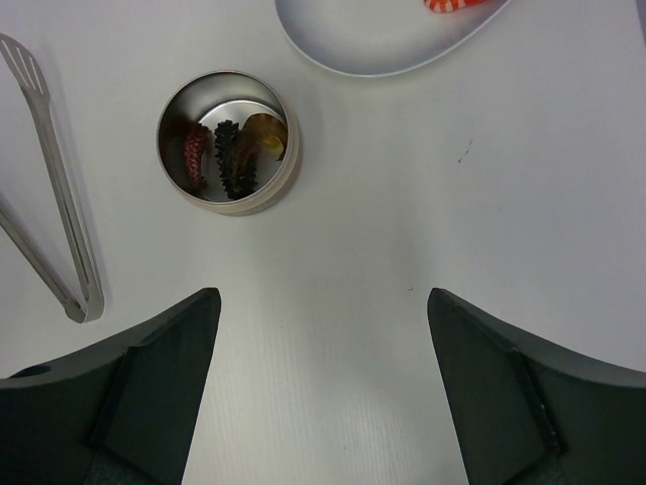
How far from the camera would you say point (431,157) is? Approximately 13.8 inches.
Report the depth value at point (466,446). Approximately 4.4 inches.
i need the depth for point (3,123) Approximately 15.0 inches.
